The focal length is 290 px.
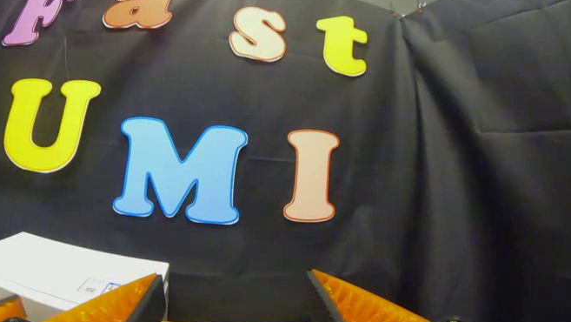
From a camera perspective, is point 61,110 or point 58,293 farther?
point 61,110

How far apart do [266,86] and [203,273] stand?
635 millimetres

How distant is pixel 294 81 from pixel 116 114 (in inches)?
21.11

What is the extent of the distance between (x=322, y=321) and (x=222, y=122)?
27.18 inches

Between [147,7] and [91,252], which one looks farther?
[147,7]

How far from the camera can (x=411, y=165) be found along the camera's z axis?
86.5cm

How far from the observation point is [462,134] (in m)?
0.721

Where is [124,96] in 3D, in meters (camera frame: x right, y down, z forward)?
(-0.430, -0.204, 0.643)

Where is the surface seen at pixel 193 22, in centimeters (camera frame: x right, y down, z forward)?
(-26.4, -49.0, 72.2)

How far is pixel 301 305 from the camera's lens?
756 mm

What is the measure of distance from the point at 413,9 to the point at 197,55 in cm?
104.0

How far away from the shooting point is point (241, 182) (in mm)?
747

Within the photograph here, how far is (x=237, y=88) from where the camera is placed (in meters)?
0.763

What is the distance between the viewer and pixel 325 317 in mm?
108

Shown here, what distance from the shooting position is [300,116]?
82.4 centimetres

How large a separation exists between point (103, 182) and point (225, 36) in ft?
1.982

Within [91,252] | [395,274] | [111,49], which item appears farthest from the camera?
[395,274]

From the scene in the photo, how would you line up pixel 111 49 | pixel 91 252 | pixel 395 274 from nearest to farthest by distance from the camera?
1. pixel 91 252
2. pixel 111 49
3. pixel 395 274

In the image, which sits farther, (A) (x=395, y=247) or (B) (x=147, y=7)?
(A) (x=395, y=247)

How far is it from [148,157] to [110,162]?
0.105 meters

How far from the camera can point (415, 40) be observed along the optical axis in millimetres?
907

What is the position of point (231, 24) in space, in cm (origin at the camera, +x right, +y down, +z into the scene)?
(-15.1, -48.8, 76.6)

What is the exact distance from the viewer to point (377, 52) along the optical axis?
0.937 meters
